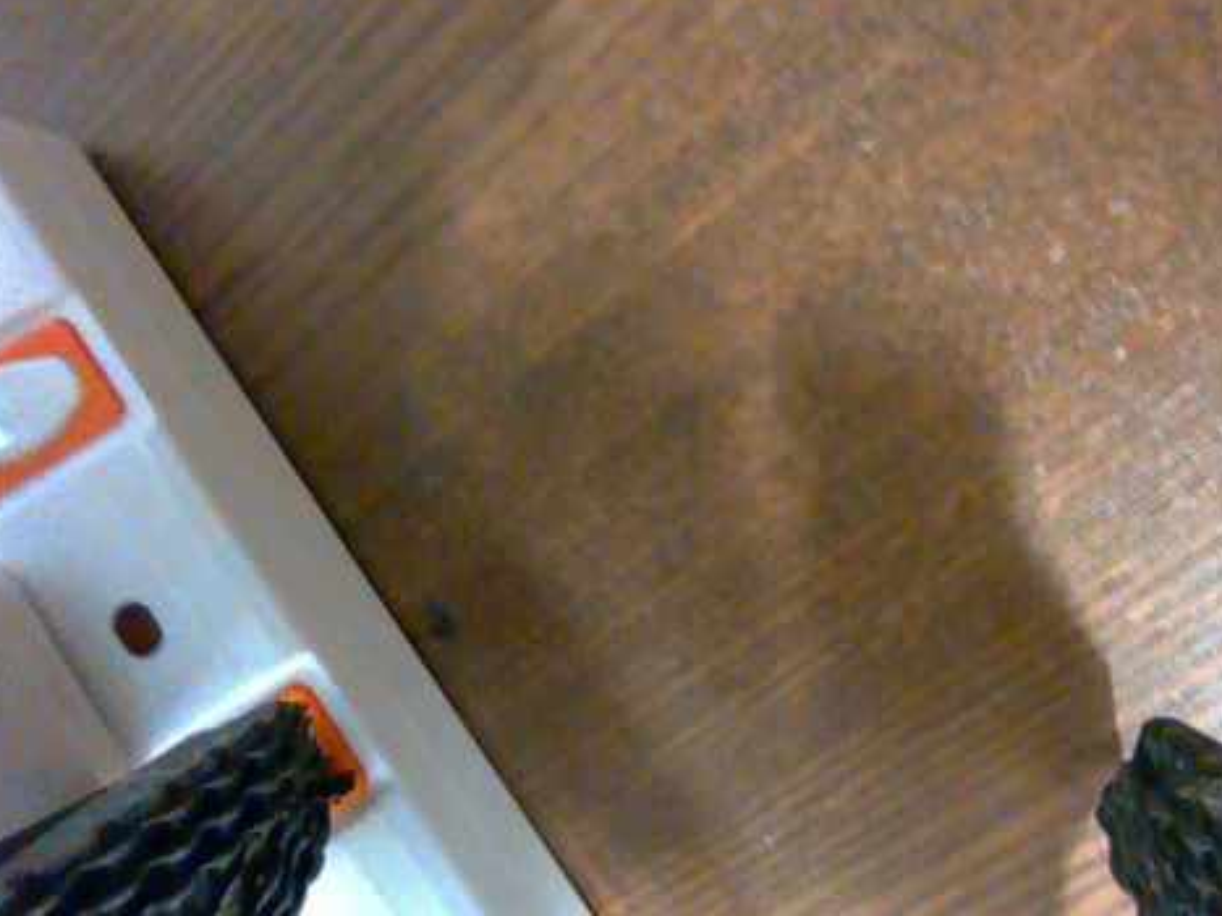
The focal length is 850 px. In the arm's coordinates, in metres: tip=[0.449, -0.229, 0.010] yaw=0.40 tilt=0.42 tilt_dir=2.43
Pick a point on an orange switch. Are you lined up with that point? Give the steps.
Orange switch: at (1, 414)
Where the gripper would land: (753, 699)
Error right in the picture ≈ -0.089 m
Error up in the picture ≈ 0.038 m
Picture right, in the arm's axes = (cos(yaw), sin(yaw)) = (cos(0.40), sin(0.40)) = (0.921, 0.389)
Picture up, in the arm's axes = (-sin(yaw), cos(yaw)) = (-0.389, 0.921)
Move = error right × picture right + error up × picture up = -0.089 × (0.921, 0.389) + 0.038 × (-0.389, 0.921) = (-0.097, 0.000) m
New position = tip + move = (0.449, -0.229) + (-0.097, 0.000) = (0.352, -0.229) m
Distance to move = √((-0.097)² + 0.000²) = 0.097 m
Lined up (within 0.02 m)? 0.097 ≥ 0.02, so no
